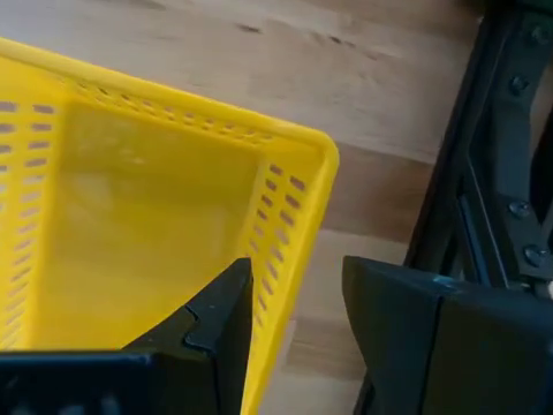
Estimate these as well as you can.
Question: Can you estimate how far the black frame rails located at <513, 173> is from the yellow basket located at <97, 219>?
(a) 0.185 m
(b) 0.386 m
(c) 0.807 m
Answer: a

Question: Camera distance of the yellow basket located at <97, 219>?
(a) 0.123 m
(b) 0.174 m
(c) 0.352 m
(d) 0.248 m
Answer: b

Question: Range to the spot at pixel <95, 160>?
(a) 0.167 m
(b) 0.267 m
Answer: a

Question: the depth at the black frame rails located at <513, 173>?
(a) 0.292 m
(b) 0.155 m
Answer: b

